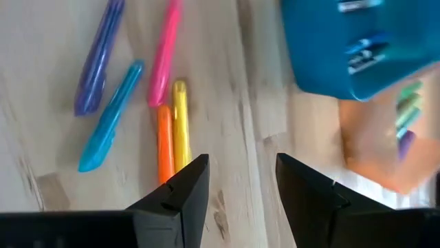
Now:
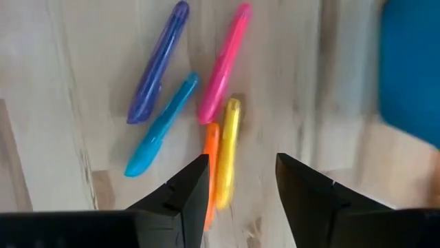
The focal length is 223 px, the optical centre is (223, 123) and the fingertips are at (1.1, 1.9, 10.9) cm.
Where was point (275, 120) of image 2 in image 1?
[218, 97]
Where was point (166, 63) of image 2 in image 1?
[108, 51]
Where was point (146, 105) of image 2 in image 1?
[94, 93]
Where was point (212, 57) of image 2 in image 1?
[152, 47]
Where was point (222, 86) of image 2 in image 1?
[166, 70]
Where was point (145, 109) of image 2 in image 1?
[93, 99]
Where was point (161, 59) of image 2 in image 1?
[104, 47]
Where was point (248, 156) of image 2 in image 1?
[200, 133]
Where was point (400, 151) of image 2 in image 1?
[317, 113]
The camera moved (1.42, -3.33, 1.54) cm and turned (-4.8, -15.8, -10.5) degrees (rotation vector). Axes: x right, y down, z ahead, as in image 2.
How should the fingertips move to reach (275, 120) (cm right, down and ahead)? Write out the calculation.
In image 1: (218, 97)
Lens distortion: small
Corrected for the turn = (218, 97) rotated by (4.8, 15.8, 10.5) degrees = (288, 82)
Disparity in y = 82 - 120 = -38 px
Pixels from centre = 82 - 123 = -41 px
Depth = (focal length × move down - pixels from centre × move ahead) / disparity = (223 × (-3.33) - (-41) × 1.54) / (-38) = (-742.59 - (-63.14)) / (-38) = -679.45 / (-38) = 17.9 cm
Right of the camera = (x - centre x) × depth / focal length = (275 - 223) × 17.9 / 223 = 4.2 cm
Down from the camera = (y - centre y) × depth / focal length = (120 - 123) × 17.9 / 223 = -0.2 cm
Offset = (right, down, depth) - fingertips = (4.2, -0.2, 17.9) - (1.1, 1.9, 10.9) = (3.1, -2.1, 7.0) cm
Between the fingers? no
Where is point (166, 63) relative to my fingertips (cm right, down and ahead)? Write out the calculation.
In image 1: (108, 51)
Lens distortion: small
Corrected for the turn = (108, 51) rotated by (4.8, 15.8, 10.5) degrees = (190, 24)
Disparity in y = 24 - 63 = -39 px
Pixels from centre = 24 - 123 = -99 px
Depth = (focal length × move down - pixels from centre × move ahead) / disparity = (223 × (-3.33) - (-99) × 1.54) / (-39) = (-742.59 - (-152.46)) / (-39) = -590.13 / (-39) = 15.1 cm
Right of the camera = (x - centre x) × depth / focal length = (166 - 223) × 15.1 / 223 = -3.9 cm
Down from the camera = (y - centre y) × depth / focal length = (63 - 123) × 15.1 / 223 = -4.1 cm
Offset = (right, down, depth) - fingertips = (-3.9, -4.1, 15.1) - (1.1, 1.9, 10.9) = (-5.0, -6.0, 4.2) cm
Between the fingers? no
